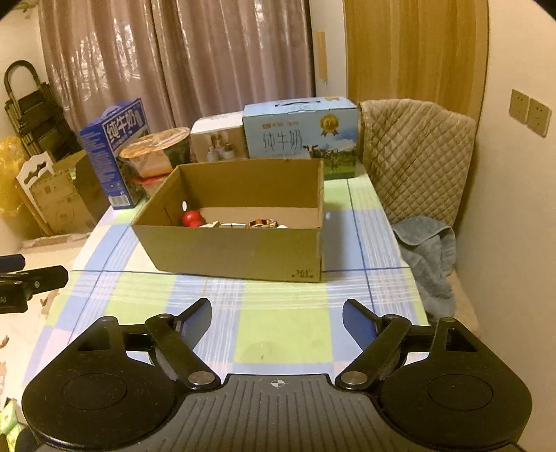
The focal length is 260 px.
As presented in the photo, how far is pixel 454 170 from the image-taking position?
700 millimetres

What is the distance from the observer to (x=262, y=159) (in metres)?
0.53

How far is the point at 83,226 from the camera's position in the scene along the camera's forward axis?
1.15 meters

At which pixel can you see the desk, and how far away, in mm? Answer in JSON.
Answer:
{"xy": [285, 333], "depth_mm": 391}

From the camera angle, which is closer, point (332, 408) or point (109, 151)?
point (332, 408)

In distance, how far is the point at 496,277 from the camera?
2.120 feet

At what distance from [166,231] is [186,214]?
0.16 metres

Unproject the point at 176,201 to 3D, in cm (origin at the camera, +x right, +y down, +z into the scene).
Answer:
(-23.3, -9.1, 56.3)

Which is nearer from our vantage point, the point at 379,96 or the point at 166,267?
the point at 166,267

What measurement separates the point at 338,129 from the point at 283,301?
420mm

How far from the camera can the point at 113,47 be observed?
1060 millimetres

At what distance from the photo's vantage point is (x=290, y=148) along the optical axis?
1.991 ft

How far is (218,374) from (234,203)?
40.1 centimetres

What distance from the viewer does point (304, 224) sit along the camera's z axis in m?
0.57

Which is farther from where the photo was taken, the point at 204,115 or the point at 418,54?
the point at 204,115

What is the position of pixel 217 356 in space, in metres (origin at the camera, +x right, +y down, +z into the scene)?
(-0.094, 0.179, 0.370)

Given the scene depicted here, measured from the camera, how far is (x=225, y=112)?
1.48m

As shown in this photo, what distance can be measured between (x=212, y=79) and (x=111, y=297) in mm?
1408
